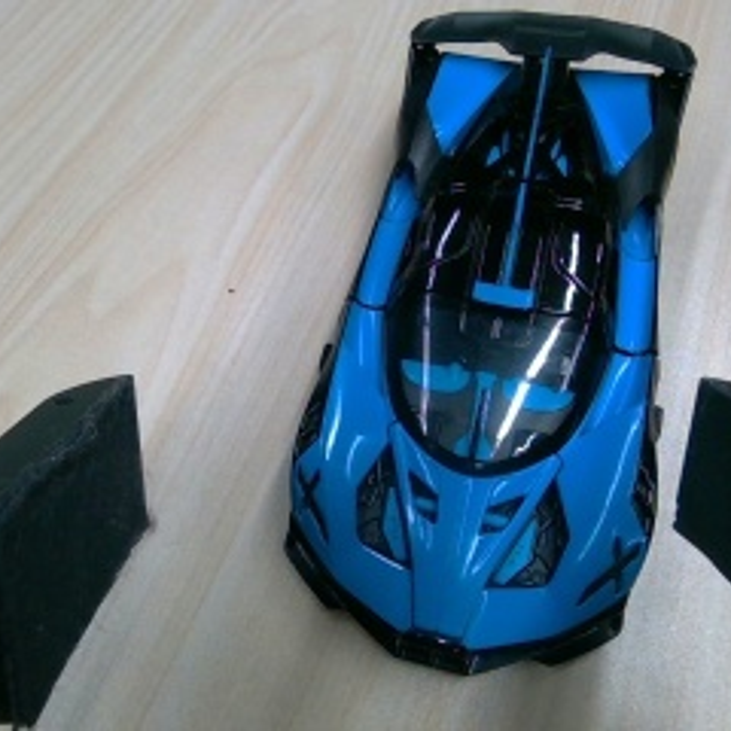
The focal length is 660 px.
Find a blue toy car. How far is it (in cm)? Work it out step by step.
Pixel: (476, 497)
Edge pixels: (338, 329), (653, 356)
Size in pixels = √((653 - 338)² + (356 - 329)²) = 316 px
Physical size ≈ 6.3 cm
Depth = focal length · physical size / size in pixels = 660 · 6.3 / 316 = 13.2 cm
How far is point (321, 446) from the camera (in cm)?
12.6
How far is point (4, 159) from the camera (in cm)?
20.2
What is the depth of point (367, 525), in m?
0.123
